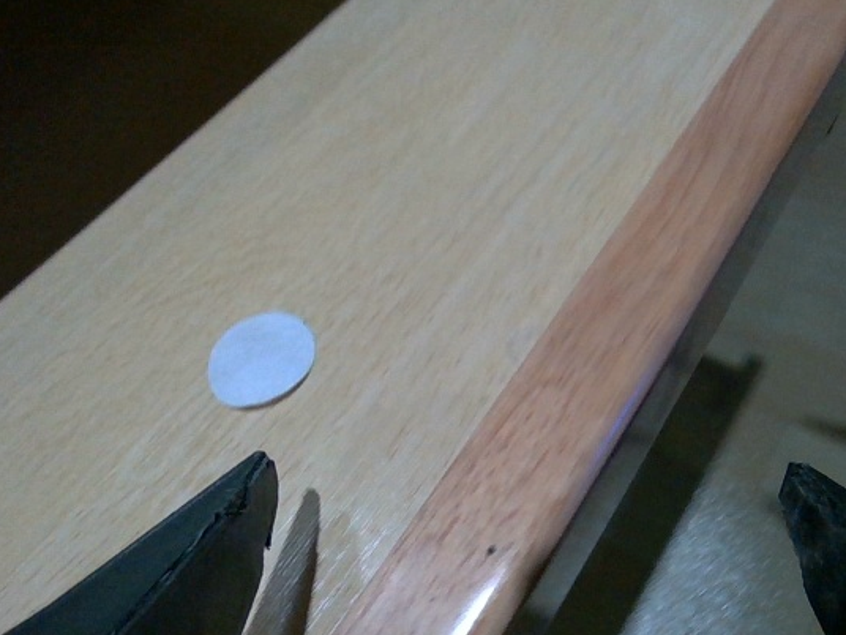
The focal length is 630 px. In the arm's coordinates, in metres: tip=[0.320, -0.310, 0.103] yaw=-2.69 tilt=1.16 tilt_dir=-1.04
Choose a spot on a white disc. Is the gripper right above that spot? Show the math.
White disc: pixel (264, 359)
Going straight down, the gripper lands at: (528, 484)
Offset right in the picture ≈ -0.059 m
Offset up in the picture ≈ 0.039 m
Picture right, in the arm's axes = (cos(yaw), sin(yaw)) = (cos(-2.69), sin(-2.69)) = (-0.900, -0.436)
Picture up, in the arm's axes = (-sin(yaw), cos(yaw)) = (0.436, -0.900)
Move = offset right × picture right + offset up × picture up = -0.059 × (-0.900, -0.436) + 0.039 × (0.436, -0.900) = (0.070, -0.009) m
Target = tip + move = (0.320, -0.310) + (0.070, -0.009) = (0.390, -0.319) m
Length of the move = √(0.070² + (-0.009)²) = 0.071 m
Lined up (within 0.02 m)? 0.071 ≥ 0.02, so no
